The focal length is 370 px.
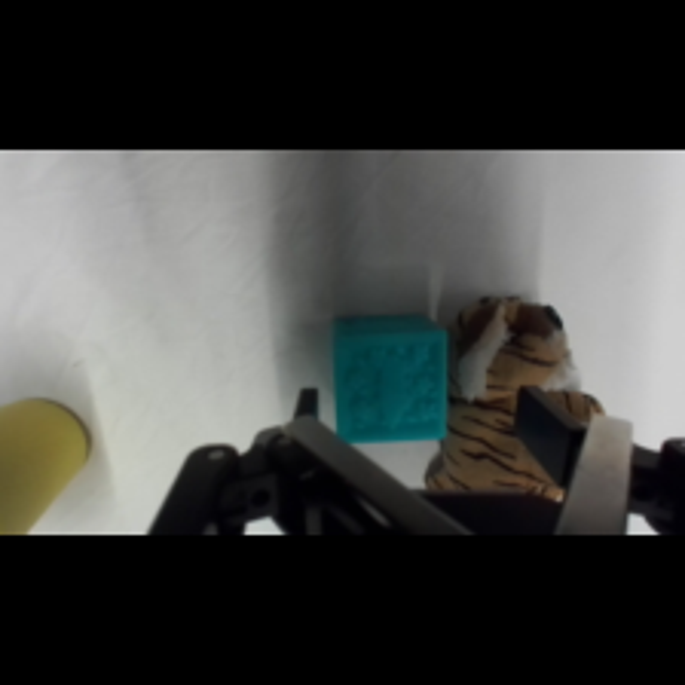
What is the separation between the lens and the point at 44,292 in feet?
0.691

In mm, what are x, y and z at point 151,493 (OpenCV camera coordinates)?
(-123, 94, 237)

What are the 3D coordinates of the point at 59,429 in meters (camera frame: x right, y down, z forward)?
(-0.162, 0.047, 0.211)

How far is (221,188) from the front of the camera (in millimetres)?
201

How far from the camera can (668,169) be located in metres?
0.204

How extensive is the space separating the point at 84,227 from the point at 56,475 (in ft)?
0.446

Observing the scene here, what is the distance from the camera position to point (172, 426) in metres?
0.228

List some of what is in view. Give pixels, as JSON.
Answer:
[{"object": "striped tiger toy", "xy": [509, 402]}]

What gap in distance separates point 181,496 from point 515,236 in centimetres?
20.7

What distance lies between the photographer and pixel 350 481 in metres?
0.084

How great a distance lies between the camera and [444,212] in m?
0.206

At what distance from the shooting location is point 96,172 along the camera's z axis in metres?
0.199

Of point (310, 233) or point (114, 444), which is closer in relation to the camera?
point (310, 233)

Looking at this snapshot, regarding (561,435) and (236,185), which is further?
(236,185)

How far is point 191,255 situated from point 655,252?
265mm

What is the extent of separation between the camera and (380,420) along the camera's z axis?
0.595ft

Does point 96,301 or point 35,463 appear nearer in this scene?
point 35,463

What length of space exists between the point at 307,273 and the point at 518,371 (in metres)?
0.122
